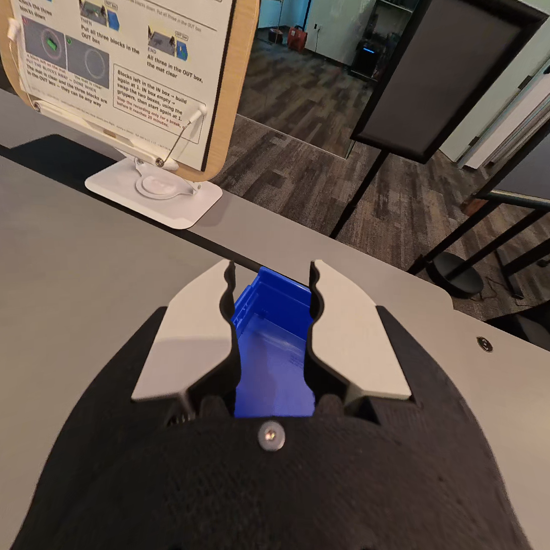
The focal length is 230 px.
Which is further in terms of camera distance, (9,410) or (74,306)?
(74,306)

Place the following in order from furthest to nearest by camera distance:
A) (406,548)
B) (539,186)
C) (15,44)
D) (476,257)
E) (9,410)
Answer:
1. (476,257)
2. (539,186)
3. (15,44)
4. (9,410)
5. (406,548)

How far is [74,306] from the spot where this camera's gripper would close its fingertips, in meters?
0.325

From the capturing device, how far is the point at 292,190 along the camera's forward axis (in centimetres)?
190.1

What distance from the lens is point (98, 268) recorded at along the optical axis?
1.161ft

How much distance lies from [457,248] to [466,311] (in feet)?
2.333

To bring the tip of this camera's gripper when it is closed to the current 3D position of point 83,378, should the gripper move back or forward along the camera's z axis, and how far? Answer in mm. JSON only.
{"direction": "forward", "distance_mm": 126}

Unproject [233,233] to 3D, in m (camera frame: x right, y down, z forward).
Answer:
(-0.084, -0.085, 0.465)

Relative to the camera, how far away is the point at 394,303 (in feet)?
1.510

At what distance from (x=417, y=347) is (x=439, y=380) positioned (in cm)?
1.2

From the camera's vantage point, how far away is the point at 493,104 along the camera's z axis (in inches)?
111.06

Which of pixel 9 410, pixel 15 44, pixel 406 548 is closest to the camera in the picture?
pixel 406 548

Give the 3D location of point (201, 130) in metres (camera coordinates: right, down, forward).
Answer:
(-0.096, -0.188, 0.301)

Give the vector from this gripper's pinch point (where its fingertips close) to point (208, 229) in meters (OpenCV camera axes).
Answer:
(-0.130, -0.084, 0.310)

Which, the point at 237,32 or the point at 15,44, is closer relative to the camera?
the point at 237,32

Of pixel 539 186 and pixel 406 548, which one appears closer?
pixel 406 548

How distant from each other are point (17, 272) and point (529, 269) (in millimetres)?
3118

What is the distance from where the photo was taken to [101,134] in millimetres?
314

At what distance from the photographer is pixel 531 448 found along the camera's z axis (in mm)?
382

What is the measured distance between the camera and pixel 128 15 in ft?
0.860

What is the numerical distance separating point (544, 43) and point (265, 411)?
4333 mm

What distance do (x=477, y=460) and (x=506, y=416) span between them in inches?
21.65

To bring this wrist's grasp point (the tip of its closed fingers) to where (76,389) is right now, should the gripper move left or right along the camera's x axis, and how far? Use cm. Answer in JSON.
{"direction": "left", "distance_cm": 22.6}

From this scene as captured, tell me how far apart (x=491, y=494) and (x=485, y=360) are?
585mm

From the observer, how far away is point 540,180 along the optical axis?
0.492m

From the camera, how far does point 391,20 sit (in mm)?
4440

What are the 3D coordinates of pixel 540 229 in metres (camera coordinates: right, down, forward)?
(3.022, -0.523, 2.624)
